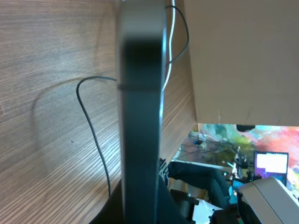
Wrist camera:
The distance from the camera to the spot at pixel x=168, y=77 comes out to 71.4 cm.
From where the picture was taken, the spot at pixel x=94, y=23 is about 41.1 cm away.
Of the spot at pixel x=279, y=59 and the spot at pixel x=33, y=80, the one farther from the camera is the spot at pixel x=279, y=59.
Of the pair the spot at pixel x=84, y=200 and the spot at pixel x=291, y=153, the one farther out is the spot at pixel x=291, y=153.
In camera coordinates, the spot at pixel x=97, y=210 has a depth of 43.7 cm.
